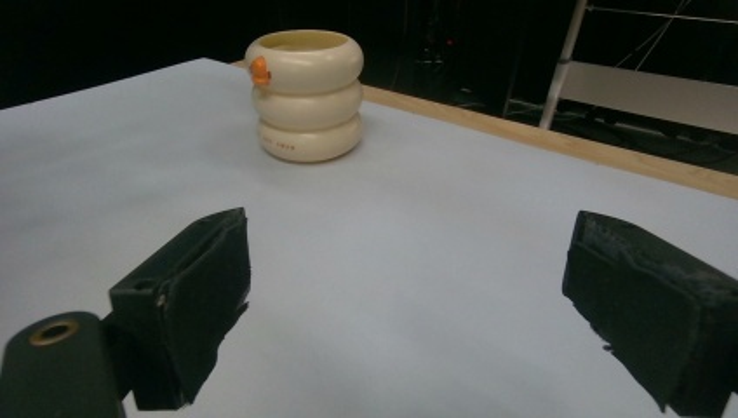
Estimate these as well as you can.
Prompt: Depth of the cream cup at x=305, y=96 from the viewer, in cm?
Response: 31.3 cm

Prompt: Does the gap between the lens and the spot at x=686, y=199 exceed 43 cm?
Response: no

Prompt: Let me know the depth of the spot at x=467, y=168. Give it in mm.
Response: 350 mm

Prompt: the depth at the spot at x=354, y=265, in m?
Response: 0.248 m

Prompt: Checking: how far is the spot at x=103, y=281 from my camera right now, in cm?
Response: 23.4 cm

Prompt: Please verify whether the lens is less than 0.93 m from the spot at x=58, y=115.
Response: yes

